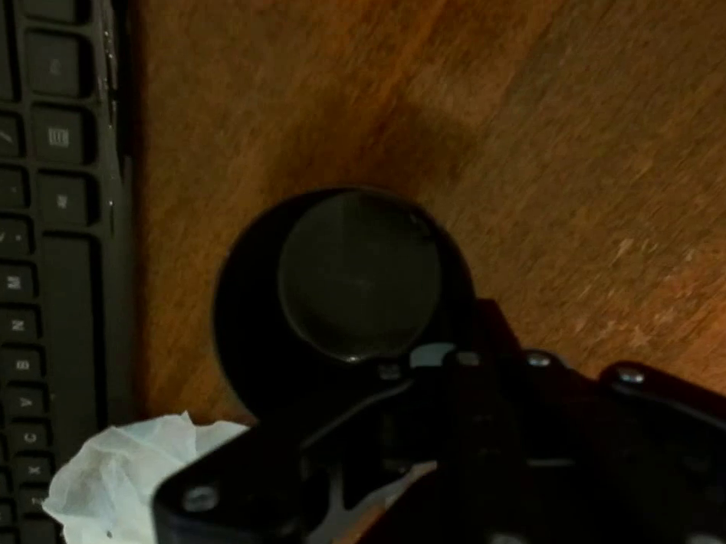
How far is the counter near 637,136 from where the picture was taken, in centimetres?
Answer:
Its depth is about 22.6 centimetres.
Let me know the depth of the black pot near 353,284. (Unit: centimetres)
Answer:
I'd estimate 20.0 centimetres.
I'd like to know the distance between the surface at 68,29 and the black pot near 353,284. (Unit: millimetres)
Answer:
Around 131 millimetres, point to point.
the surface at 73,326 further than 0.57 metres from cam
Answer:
No
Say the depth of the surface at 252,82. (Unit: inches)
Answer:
About 8.4 inches from the camera.
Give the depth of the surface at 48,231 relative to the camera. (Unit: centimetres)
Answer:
I'd say 22.0 centimetres.
